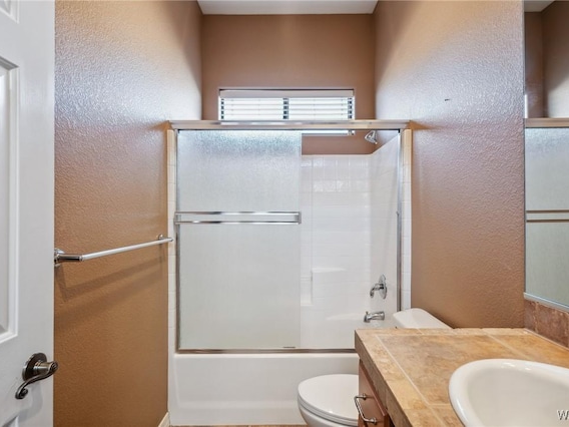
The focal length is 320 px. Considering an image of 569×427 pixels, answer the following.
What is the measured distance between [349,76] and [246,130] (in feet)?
4.53

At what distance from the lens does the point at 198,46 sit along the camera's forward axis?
277 cm

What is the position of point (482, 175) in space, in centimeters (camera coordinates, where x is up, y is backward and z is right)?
(14, -120, 75)

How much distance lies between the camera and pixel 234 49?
2.89m

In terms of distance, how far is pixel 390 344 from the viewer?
909 millimetres

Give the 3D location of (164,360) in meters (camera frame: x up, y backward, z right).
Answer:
(-0.86, -1.92, -0.70)

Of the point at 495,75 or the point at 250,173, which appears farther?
the point at 250,173

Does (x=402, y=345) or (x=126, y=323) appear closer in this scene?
(x=402, y=345)

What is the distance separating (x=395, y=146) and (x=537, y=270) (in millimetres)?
1279

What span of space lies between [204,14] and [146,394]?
2945mm

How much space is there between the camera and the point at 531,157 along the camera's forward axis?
3.15ft

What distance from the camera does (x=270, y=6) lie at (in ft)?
9.04

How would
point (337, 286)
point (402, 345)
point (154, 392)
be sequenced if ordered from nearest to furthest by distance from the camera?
point (402, 345) < point (154, 392) < point (337, 286)

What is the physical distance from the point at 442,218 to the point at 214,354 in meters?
1.52

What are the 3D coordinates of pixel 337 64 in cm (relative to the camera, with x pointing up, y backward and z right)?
(134, -289, 47)

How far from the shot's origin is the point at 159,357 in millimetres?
1839

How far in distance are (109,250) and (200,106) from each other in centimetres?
197

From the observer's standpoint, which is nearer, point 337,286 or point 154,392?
point 154,392

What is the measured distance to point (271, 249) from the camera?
2042 mm

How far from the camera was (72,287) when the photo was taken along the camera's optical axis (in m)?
1.08

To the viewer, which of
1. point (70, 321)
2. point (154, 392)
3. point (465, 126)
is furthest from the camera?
point (154, 392)

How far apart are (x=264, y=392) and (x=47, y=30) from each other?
6.46 feet

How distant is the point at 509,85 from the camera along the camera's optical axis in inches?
41.4
